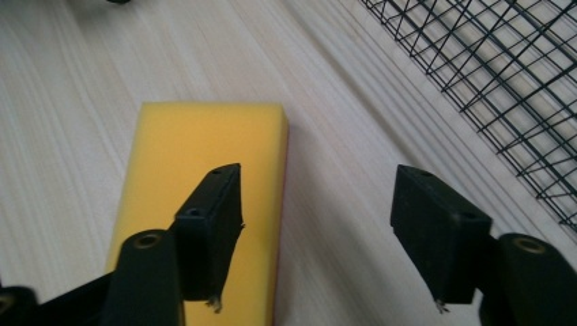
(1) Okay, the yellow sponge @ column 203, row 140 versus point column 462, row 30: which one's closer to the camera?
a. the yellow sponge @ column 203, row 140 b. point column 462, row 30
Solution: a. the yellow sponge @ column 203, row 140
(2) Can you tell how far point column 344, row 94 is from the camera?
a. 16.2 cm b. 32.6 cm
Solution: a. 16.2 cm
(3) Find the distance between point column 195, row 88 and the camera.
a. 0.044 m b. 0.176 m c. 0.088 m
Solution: b. 0.176 m
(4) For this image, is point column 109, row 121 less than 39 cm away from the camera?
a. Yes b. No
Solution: a. Yes
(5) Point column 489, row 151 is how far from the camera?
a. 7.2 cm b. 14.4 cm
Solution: b. 14.4 cm
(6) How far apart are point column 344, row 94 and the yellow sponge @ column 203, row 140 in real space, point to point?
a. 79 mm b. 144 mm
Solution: a. 79 mm
